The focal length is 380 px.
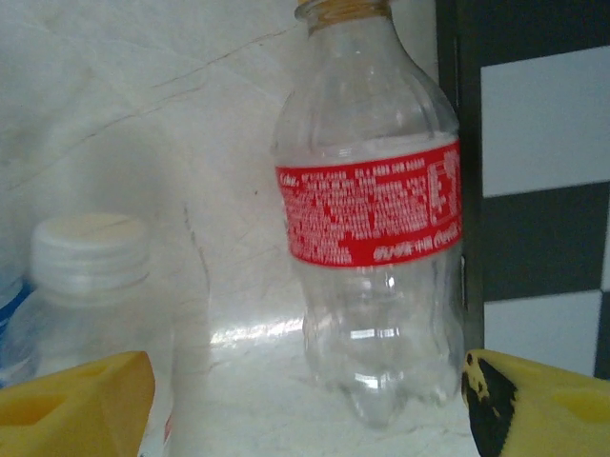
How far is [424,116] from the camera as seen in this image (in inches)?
4.23

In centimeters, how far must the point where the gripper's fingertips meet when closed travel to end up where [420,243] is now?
4.9

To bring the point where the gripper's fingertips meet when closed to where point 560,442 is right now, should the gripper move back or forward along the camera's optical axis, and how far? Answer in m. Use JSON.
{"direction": "back", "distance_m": 0.033}

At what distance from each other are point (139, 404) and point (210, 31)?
0.436 ft

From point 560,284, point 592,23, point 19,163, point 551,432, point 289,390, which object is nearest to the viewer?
point 551,432

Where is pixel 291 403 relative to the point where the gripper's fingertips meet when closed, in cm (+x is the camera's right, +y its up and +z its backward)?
(-0.7, -5.9, -10.9)

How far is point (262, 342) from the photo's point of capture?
7.49 inches

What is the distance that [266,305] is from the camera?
0.602 ft

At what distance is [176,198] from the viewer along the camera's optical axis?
16.9 centimetres

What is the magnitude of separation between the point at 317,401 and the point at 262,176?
12.4 centimetres

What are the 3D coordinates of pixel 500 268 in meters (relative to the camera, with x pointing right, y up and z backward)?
(0.070, -0.014, -0.130)

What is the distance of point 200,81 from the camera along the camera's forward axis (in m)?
0.153

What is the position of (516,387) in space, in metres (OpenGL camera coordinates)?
(0.041, -0.030, -0.071)

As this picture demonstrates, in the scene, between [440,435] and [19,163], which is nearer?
[19,163]

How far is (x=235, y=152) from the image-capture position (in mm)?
161

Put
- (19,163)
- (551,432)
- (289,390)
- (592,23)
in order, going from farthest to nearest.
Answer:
(289,390) → (19,163) → (592,23) → (551,432)

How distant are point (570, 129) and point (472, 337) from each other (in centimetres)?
8.3

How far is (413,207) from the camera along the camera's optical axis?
10.6cm

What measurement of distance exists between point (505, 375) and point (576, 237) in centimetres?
7.6

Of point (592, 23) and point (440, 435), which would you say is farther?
point (440, 435)

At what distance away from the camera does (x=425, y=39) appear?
0.143 meters

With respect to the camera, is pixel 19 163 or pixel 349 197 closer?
pixel 349 197

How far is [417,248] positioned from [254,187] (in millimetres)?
82

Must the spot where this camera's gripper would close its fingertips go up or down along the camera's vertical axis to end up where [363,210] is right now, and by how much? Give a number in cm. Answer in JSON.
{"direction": "up", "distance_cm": 4.0}

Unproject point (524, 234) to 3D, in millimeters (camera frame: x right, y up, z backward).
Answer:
(75, -2, -125)

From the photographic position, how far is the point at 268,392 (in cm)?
20.0
